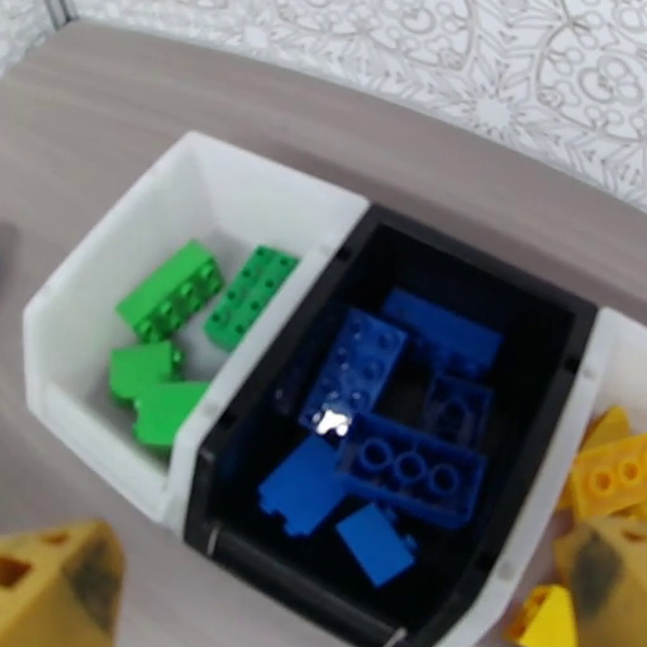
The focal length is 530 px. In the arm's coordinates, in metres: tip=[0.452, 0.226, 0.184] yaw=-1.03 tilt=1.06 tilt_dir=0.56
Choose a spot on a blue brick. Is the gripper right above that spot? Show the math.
Blue brick: at (391, 464)
Going straight down, the gripper lands at: (370, 581)
Gap right in the picture ≈ 0.010 m
Gap up in the picture ≈ 0.051 m
Picture right, in the arm's axes = (cos(yaw), sin(yaw)) = (cos(-1.03), sin(-1.03)) = (0.515, -0.857)
Picture up, in the arm's axes = (-sin(yaw), cos(yaw)) = (0.857, 0.515)
Move = gap right * picture right + gap up * picture up = 0.010 * (0.515, -0.857) + 0.051 * (0.857, 0.515) = (0.049, 0.018) m
Target = tip + move = (0.452, 0.226) + (0.049, 0.018) = (0.501, 0.244) m
Length of the move = sqrt(0.049^2 + 0.018^2) = 0.052 m
Lined up (within 0.02 m)? 0.052 >= 0.02, so no
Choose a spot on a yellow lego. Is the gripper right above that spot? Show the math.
Yellow lego: at (619, 474)
Going straight down, the gripper lands at: (370, 581)
Gap right in the picture ≈ 0.117 m
Gap up in the picture ≈ 0.038 m
Picture right, in the arm's axes = (cos(yaw), sin(yaw)) = (cos(-1.03), sin(-1.03)) = (0.515, -0.857)
Picture up, in the arm's axes = (-sin(yaw), cos(yaw)) = (0.857, 0.515)
Move = gap right * picture right + gap up * picture up = 0.117 * (0.515, -0.857) + 0.038 * (0.857, 0.515) = (0.093, -0.081) m
Target = tip + move = (0.452, 0.226) + (0.093, -0.081) = (0.545, 0.145) m
Length of the move = sqrt(0.093^2 + (-0.081)^2) = 0.123 m
Lined up (within 0.02 m)? 0.123 >= 0.02, so no
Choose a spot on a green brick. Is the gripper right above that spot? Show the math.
Green brick: at (265, 271)
Going straight down, the gripper lands at: (370, 581)
Gap right in the picture ≈ -0.057 m
Gap up in the picture ≈ 0.171 m
Picture right, in the arm's axes = (cos(yaw), sin(yaw)) = (cos(-1.03), sin(-1.03)) = (0.515, -0.857)
Picture up, in the arm's axes = (-sin(yaw), cos(yaw)) = (0.857, 0.515)
Move = gap right * picture right + gap up * picture up = -0.057 * (0.515, -0.857) + 0.171 * (0.857, 0.515) = (0.117, 0.137) m
Target = tip + move = (0.452, 0.226) + (0.117, 0.137) = (0.569, 0.363) m
Length of the move = sqrt(0.117^2 + 0.137^2) = 0.180 m
Lined up (within 0.02 m)? 0.180 >= 0.02, so no
